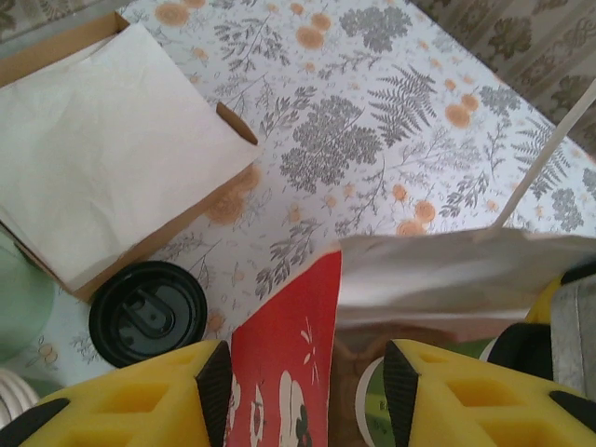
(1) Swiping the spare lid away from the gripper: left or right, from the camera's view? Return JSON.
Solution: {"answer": "left"}
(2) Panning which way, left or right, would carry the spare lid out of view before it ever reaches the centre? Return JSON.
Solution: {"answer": "right"}
